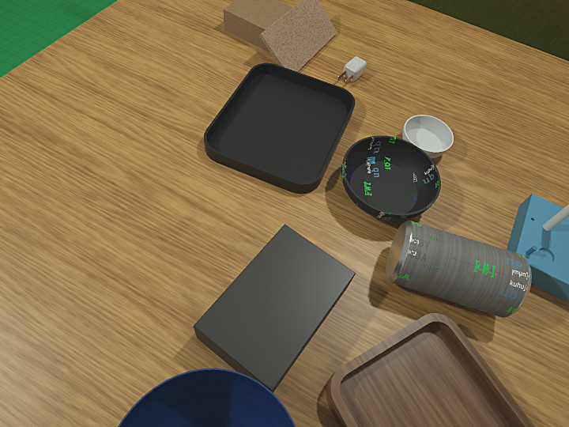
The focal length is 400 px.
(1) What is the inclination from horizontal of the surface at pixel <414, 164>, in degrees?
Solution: 60 deg
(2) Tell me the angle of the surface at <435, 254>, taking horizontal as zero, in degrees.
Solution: 19 deg
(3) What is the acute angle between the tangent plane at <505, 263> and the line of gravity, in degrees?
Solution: 88 deg
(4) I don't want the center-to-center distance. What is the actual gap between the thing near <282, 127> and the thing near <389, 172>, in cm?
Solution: 2 centimetres
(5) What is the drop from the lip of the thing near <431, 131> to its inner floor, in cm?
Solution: 2 centimetres
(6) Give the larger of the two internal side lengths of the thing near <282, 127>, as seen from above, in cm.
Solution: 18 centimetres
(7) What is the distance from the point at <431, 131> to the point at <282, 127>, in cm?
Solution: 20 centimetres
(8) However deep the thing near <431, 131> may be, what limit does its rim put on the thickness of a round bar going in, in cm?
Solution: 6 centimetres
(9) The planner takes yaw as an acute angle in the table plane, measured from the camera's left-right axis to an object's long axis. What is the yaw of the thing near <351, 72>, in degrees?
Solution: 51 deg
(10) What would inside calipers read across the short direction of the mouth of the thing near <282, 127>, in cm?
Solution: 15 centimetres
